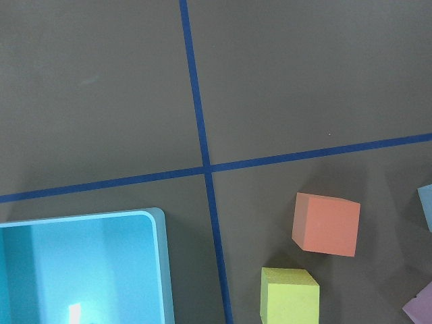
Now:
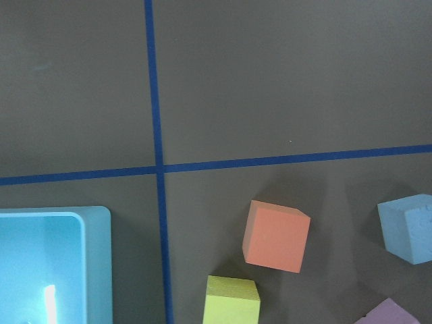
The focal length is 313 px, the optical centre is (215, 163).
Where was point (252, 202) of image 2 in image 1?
[298, 194]
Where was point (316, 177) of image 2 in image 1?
[357, 166]
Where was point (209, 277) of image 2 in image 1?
[263, 269]
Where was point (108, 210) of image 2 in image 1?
[162, 211]
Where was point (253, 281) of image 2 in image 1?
[305, 270]
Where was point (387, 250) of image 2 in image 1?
[430, 231]
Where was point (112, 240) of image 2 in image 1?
[166, 240]
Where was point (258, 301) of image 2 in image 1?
[317, 286]
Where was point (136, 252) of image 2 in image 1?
[190, 251]
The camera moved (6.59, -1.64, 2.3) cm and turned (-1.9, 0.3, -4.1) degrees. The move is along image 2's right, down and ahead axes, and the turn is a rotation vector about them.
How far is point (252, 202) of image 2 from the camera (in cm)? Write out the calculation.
Match in image 1: (298, 194)
Lens distortion: small
Corrected for the turn = (298, 194) rotated by (1.9, -0.3, 4.1) degrees = (294, 189)
Parallax in x = 294 - 252 = 42 px
Pixels from centre = 294 - 215 = 79 px
Depth = (focal length * move right - pixels from centre * move ahead) / parallax = (313 * 6.59 - 79 * 2.3) / 42 = (2062.67 - 181.7) / 42 = 1880.97 / 42 = 44.8 cm
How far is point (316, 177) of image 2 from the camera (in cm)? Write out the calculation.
Match in image 1: (357, 166)
Lens distortion: small
Corrected for the turn = (357, 166) rotated by (1.9, -0.3, 4.1) degrees = (355, 166)
Parallax in x = 355 - 316 = 39 px
Pixels from centre = 355 - 215 = 140 px
Depth = (focal length * move right - pixels from centre * move ahead) / parallax = (313 * 6.59 - 140 * 2.3) / 39 = (2062.67 - 322) / 39 = 1740.67 / 39 = 44.6 cm
